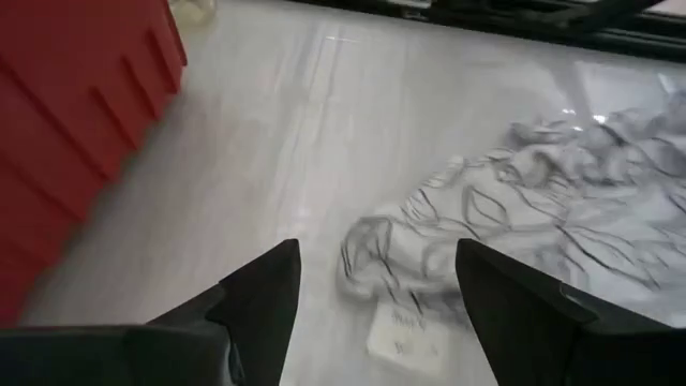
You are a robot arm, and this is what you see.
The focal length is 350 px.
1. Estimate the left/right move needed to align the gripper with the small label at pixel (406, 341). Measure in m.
right by 0.028 m
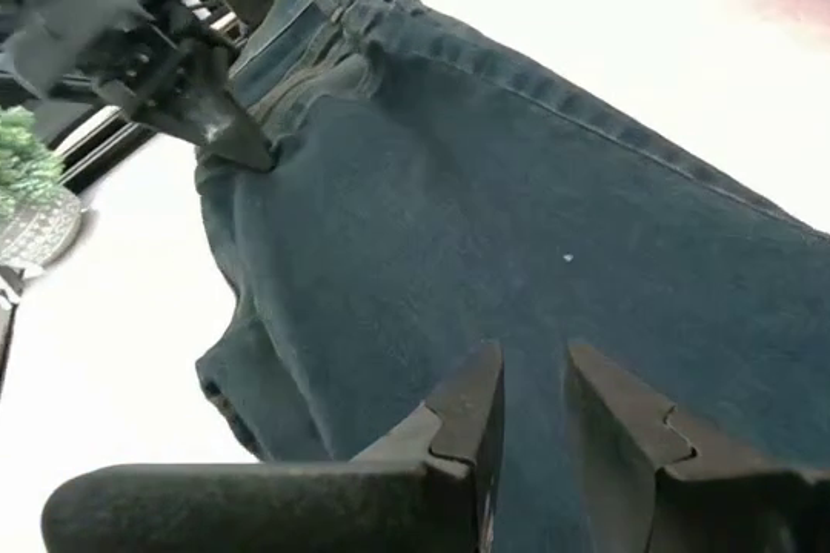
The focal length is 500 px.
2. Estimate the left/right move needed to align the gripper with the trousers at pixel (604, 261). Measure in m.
right by 0.047 m
